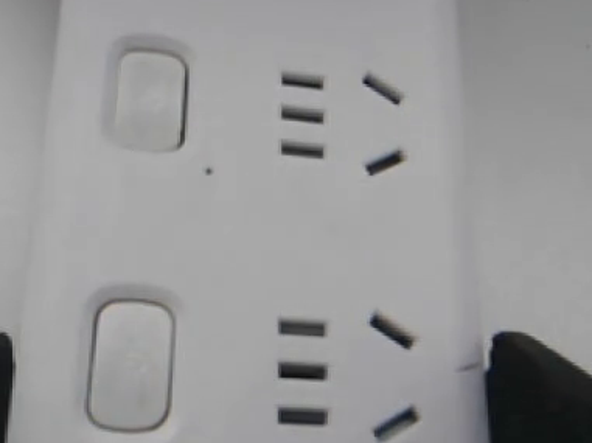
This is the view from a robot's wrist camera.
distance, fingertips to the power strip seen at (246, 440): 1.2 cm
